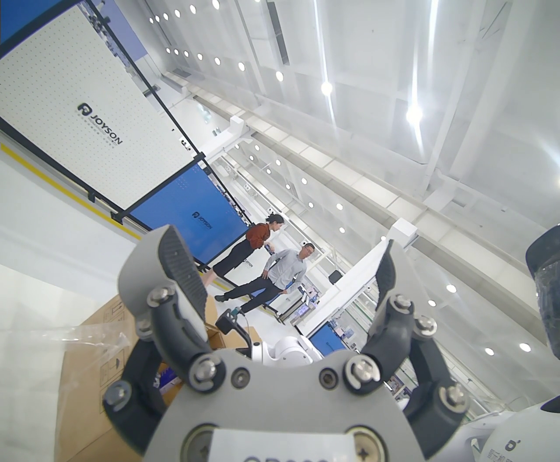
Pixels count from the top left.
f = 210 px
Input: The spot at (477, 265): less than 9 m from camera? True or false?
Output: true
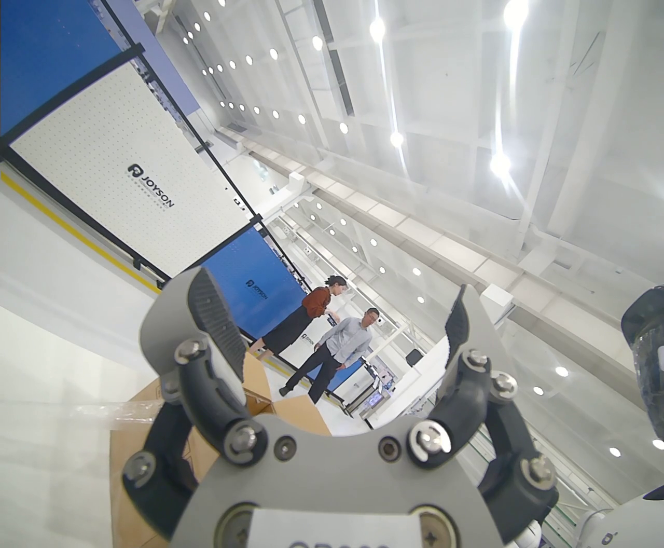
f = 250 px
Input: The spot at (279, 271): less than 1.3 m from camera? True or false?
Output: false
